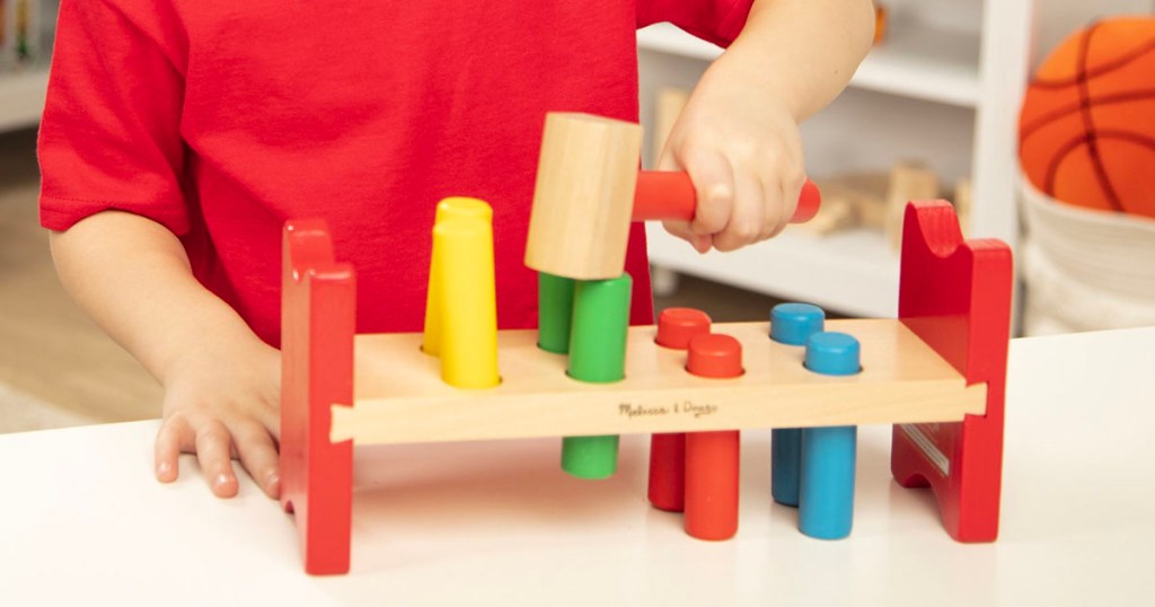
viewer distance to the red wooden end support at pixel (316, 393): 0.80 m
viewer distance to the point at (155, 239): 1.07 m
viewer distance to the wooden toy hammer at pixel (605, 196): 0.80 m
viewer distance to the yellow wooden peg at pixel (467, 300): 0.82 m
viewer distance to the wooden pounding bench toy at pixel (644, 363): 0.85 m
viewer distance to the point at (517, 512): 0.87 m
